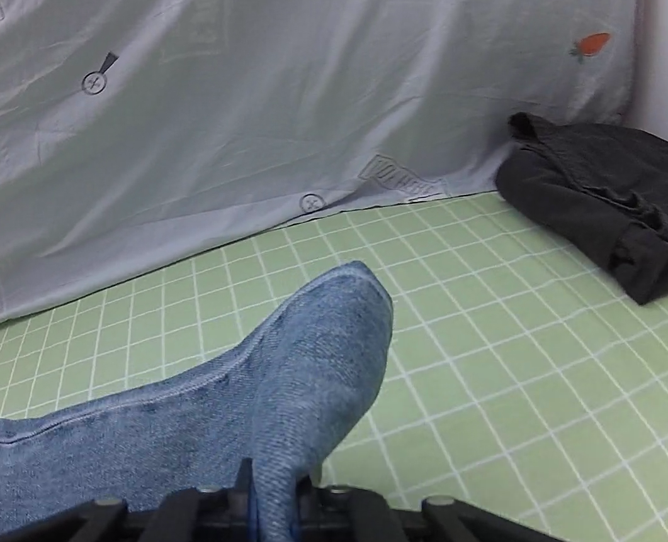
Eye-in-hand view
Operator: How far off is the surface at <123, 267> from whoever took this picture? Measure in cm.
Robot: 54.4cm
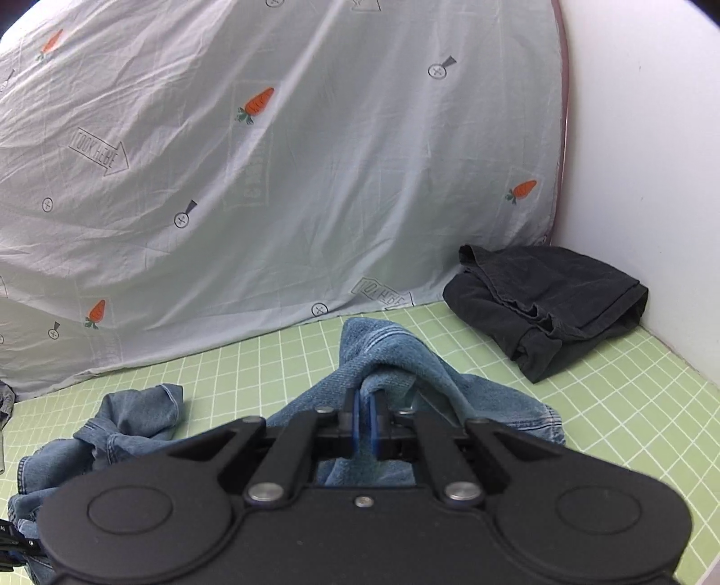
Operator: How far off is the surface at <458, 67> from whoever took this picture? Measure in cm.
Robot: 42.1cm
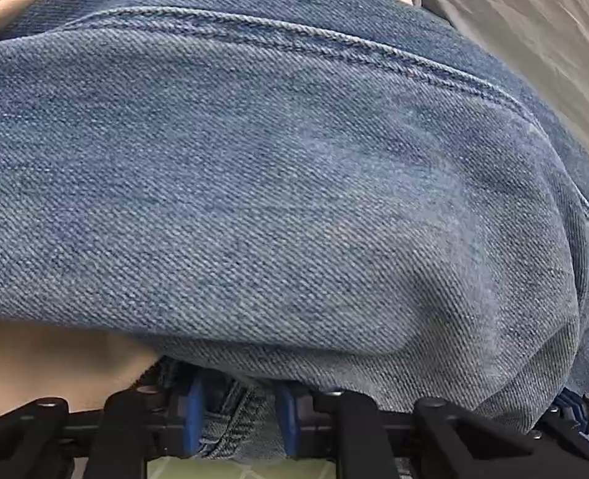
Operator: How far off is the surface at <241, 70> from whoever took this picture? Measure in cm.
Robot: 9.9cm
